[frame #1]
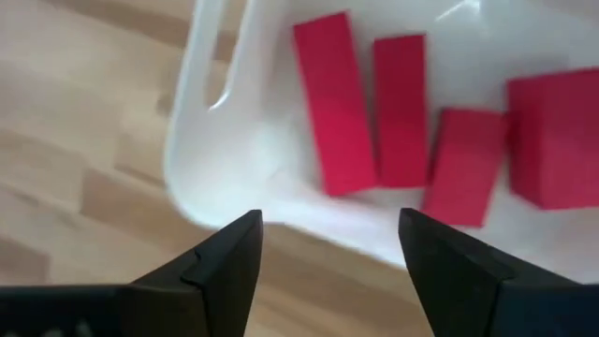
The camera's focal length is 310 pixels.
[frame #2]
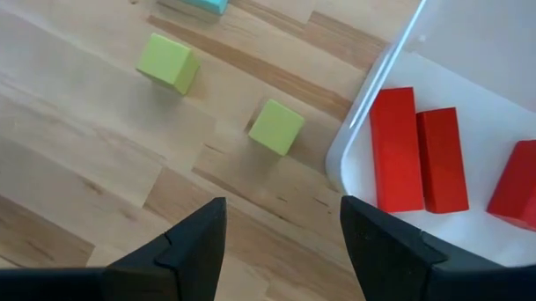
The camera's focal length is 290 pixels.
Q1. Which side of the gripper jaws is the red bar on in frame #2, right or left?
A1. right

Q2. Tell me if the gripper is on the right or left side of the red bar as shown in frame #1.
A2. left

